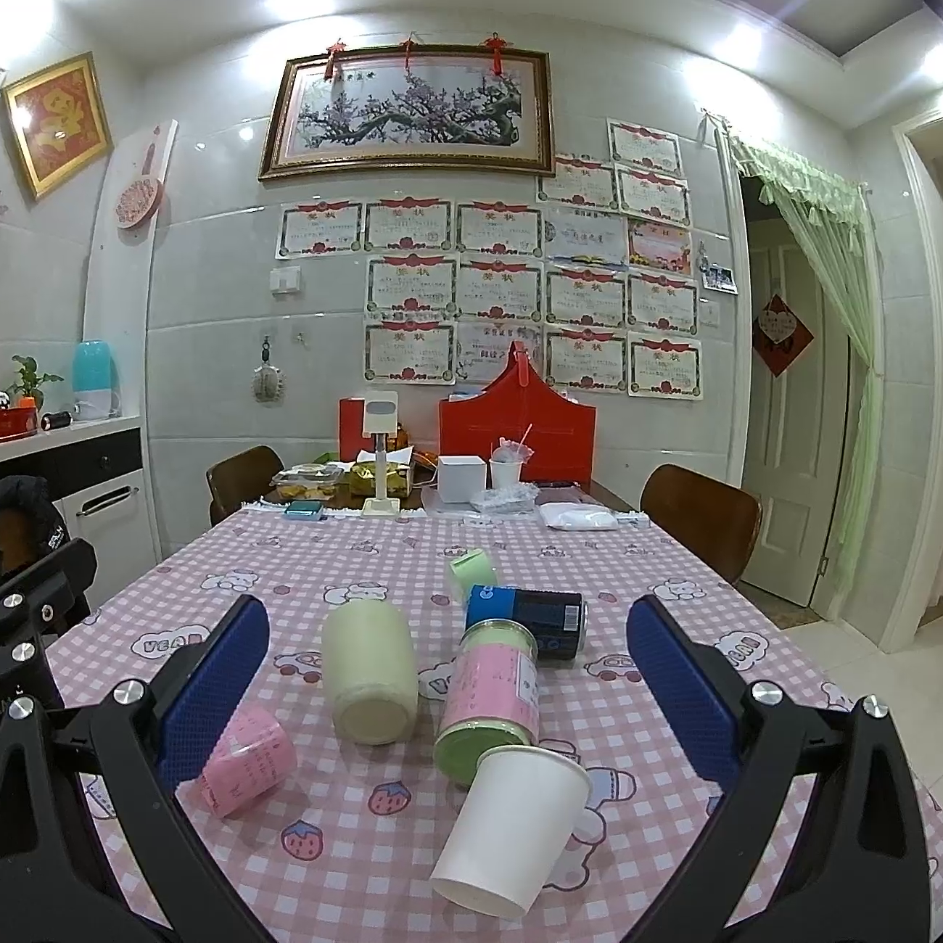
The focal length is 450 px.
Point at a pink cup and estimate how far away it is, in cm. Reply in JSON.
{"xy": [245, 762], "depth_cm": 20.9}
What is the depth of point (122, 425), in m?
1.244
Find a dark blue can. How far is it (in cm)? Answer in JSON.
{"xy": [532, 621], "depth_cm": 39.4}
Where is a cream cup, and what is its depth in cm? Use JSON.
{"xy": [370, 672], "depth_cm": 29.0}
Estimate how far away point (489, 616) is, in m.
0.404
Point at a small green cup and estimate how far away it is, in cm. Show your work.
Pixel: (474, 570)
Opposite edges: (449, 586), (491, 563)
Size in pixels = √((491 − 449)² + (586 − 563)²) = 48 px
Real size ≈ 5.7 cm
Depth = focal length × real size ÷ size in pixels = 450 × 5.7 ÷ 48 = 53.4 cm
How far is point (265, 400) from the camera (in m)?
1.359
